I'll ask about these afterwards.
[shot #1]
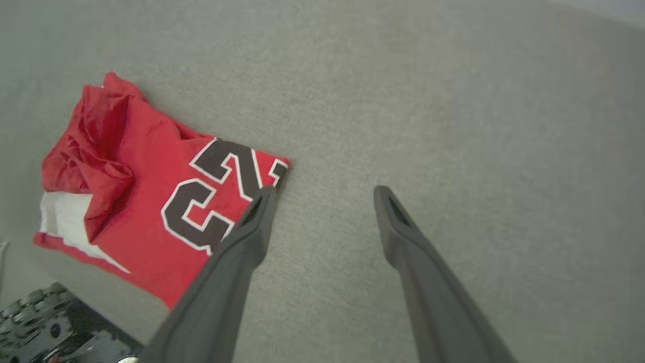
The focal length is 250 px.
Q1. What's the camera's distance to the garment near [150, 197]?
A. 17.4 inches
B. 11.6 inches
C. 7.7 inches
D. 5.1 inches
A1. C

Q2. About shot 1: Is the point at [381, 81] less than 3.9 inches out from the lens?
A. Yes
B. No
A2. B

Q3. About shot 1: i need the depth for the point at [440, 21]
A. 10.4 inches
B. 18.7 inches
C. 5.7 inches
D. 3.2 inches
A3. A

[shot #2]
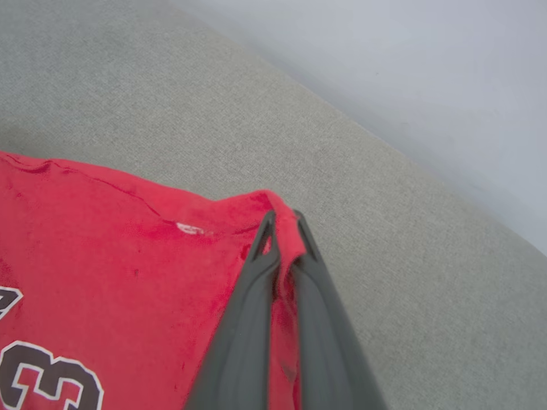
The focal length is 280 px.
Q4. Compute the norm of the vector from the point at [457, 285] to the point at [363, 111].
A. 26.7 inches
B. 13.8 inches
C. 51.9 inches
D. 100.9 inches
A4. B

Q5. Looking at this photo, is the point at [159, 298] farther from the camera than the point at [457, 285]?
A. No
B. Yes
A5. A

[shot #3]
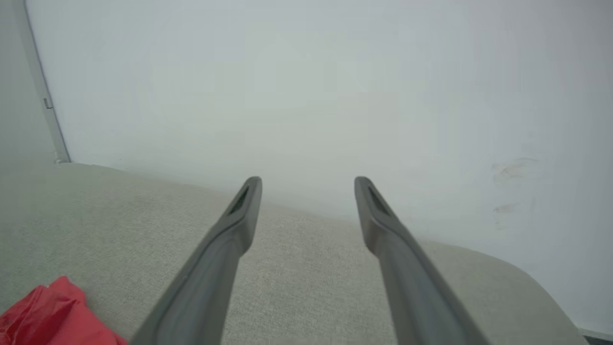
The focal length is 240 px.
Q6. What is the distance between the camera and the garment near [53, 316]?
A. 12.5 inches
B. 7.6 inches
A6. B

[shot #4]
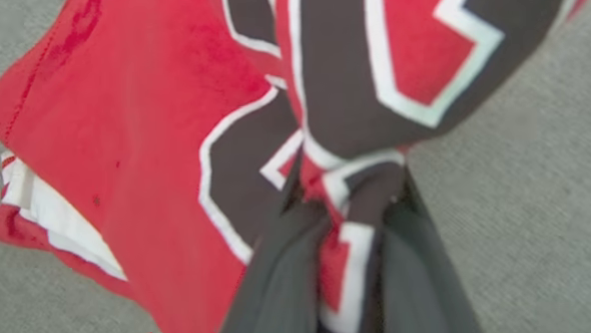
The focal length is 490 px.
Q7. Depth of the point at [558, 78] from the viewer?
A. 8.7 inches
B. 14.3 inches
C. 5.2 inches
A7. A

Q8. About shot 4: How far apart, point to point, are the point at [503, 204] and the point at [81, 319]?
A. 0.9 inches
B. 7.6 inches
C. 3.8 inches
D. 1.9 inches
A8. B

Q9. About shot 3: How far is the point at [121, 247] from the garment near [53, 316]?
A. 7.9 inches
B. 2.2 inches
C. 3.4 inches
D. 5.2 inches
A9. D

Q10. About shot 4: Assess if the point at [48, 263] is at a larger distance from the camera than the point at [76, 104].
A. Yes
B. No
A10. A

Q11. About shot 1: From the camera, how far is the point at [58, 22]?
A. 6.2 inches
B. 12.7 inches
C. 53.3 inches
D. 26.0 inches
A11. B

